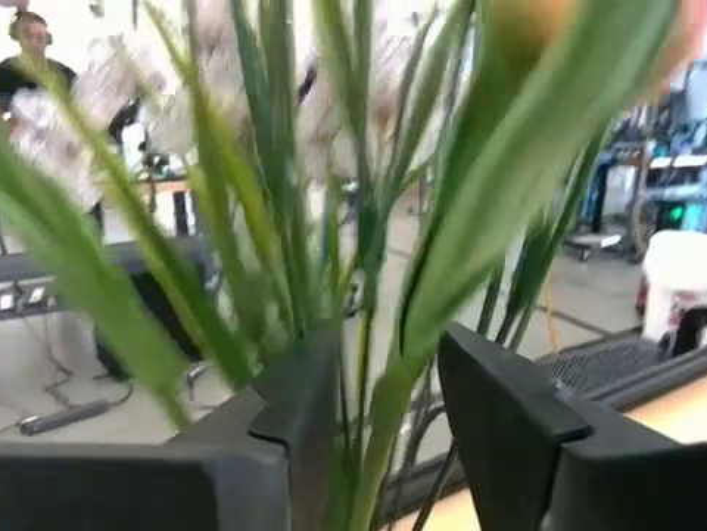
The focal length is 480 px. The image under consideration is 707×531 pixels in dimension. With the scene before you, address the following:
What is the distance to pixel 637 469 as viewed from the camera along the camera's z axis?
0.045 m

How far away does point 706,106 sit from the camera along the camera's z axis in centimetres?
414.3

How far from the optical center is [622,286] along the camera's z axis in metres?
3.493

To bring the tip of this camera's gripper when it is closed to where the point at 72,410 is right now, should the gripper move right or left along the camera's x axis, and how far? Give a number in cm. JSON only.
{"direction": "left", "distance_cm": 117.2}

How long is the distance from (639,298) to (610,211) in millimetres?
1359

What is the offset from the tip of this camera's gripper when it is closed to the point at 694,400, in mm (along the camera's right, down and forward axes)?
(320, 109, 350)

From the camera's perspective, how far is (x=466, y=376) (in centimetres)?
8.9

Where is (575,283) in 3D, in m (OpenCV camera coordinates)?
(1.651, 0.137, 3.579)

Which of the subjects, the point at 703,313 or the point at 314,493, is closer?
the point at 314,493

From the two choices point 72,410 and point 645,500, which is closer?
point 645,500

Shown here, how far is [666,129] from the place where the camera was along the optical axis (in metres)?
4.174

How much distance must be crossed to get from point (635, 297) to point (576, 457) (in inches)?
148.31

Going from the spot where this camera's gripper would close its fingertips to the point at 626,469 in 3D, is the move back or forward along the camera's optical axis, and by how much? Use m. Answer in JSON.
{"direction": "back", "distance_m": 0.063}

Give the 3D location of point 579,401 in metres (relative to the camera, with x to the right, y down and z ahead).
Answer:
(0.033, 0.020, 0.069)

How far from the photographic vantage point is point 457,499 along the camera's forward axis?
331 millimetres

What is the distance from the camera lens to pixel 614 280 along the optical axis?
3635 mm

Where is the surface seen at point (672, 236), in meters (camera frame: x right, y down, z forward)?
(1.532, -0.138, 2.308)

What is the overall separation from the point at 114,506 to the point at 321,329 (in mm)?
68

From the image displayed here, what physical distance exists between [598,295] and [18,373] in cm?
350.2

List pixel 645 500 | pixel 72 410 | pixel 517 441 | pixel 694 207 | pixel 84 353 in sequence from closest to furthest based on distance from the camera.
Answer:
pixel 645 500
pixel 517 441
pixel 72 410
pixel 84 353
pixel 694 207

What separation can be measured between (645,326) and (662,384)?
7.323 ft

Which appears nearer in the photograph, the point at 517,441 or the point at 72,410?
the point at 517,441

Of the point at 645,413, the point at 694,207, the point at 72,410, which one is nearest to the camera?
the point at 645,413

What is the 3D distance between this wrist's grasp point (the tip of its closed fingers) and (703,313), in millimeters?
656

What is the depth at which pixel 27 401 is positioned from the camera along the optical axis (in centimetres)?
199.8

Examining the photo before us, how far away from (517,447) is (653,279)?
259.7 centimetres

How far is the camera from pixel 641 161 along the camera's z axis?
4062 millimetres
